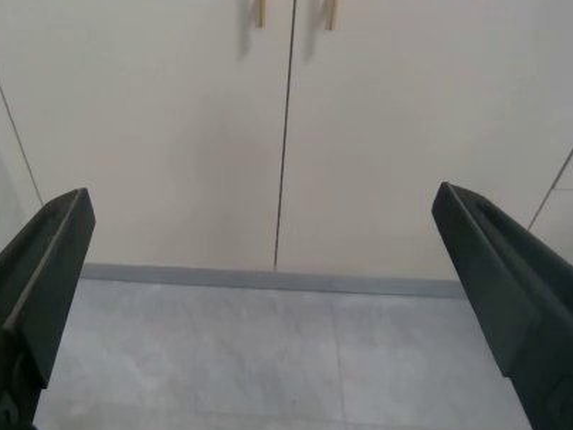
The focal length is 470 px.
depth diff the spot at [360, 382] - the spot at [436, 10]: 27.5 cm
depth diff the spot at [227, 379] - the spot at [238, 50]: 23.4 cm
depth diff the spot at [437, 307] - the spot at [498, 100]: 33.4 cm
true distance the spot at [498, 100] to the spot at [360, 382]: 52.0 cm
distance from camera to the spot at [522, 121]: 69.8 cm
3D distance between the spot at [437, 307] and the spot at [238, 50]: 68.0 cm
